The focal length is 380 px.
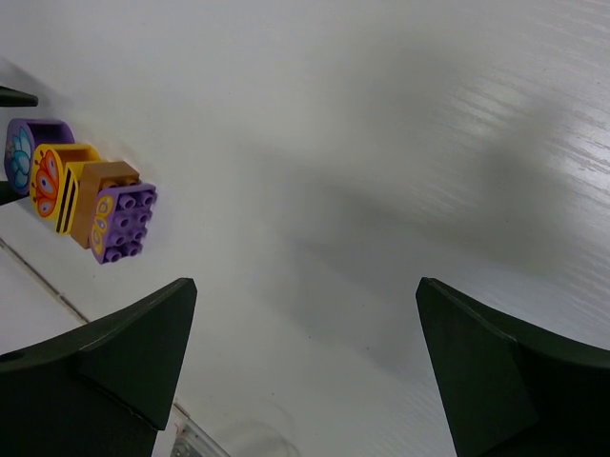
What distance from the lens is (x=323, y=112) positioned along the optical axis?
0.194 m

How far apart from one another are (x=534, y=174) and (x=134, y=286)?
28.9 centimetres

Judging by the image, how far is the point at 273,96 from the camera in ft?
0.680

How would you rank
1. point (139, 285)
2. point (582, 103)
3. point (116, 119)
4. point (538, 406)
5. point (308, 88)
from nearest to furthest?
point (538, 406) → point (582, 103) → point (308, 88) → point (116, 119) → point (139, 285)

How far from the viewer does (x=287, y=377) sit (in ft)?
0.799

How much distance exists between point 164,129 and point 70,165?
76 mm

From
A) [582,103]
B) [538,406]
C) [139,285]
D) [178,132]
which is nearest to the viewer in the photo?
[538,406]

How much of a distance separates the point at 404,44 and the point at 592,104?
3.12 inches

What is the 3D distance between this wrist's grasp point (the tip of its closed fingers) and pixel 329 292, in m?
0.068

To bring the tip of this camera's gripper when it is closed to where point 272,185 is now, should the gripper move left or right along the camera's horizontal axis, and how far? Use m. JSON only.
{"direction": "left", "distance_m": 0.020}

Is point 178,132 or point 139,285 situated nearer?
point 178,132

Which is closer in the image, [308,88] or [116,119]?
[308,88]

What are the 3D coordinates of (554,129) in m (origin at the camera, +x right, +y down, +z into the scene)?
(0.097, -0.041, 0.148)

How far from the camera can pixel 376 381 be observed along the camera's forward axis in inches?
8.33

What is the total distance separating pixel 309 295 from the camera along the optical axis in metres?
0.222

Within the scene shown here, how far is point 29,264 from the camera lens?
38.4 cm

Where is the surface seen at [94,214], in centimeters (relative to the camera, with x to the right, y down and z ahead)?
(-15.1, -1.3, 26.0)

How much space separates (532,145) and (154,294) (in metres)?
0.156

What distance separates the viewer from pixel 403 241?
0.187 meters

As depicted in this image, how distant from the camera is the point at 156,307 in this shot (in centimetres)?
11.2

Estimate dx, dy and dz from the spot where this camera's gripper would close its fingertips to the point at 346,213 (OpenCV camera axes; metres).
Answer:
(0.021, -0.032, 0.051)

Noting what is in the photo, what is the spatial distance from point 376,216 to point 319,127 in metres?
0.056

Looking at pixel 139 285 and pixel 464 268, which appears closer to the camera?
pixel 464 268

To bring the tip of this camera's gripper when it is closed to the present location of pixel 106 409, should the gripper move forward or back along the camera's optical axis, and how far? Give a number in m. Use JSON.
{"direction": "back", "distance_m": 0.065}

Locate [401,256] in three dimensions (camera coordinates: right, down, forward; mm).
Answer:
(45, 12, 189)

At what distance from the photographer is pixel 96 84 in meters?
0.278

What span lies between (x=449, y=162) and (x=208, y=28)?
0.527ft
